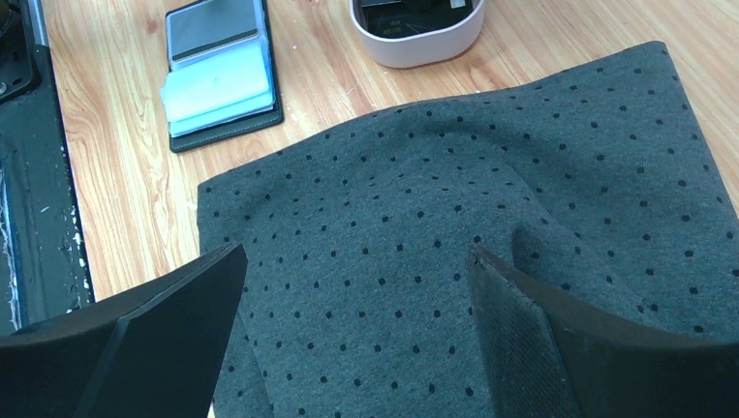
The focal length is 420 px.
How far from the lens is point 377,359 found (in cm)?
23.5

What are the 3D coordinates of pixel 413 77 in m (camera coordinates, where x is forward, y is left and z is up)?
(0.336, -0.035, 0.107)

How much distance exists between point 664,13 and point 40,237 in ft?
1.79

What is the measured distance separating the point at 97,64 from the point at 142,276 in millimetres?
233

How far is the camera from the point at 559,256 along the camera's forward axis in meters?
0.22

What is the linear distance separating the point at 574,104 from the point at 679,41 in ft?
0.35

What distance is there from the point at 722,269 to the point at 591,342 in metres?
0.24

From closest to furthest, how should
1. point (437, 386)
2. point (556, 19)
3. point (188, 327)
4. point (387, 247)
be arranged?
point (188, 327) → point (437, 386) → point (387, 247) → point (556, 19)

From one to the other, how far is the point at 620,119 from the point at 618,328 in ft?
0.76

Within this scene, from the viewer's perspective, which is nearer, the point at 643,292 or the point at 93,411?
the point at 93,411

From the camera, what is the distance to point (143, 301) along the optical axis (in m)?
0.09

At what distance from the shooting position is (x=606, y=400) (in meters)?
0.06

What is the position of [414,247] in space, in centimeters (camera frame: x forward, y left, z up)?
(24.0, -2.6, -2.2)

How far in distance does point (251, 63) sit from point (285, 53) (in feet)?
0.11

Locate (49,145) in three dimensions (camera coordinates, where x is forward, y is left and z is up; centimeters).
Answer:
(39.5, 30.8, 6.1)

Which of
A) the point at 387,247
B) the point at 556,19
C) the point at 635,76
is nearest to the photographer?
the point at 387,247

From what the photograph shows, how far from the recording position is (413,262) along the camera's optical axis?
0.783ft

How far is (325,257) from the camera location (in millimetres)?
268

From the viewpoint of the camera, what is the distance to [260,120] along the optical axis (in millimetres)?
348

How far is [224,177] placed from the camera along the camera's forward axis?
1.062 ft

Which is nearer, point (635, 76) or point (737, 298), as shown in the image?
point (737, 298)

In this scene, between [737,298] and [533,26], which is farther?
[533,26]

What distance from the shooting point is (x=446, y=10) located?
32.7 cm
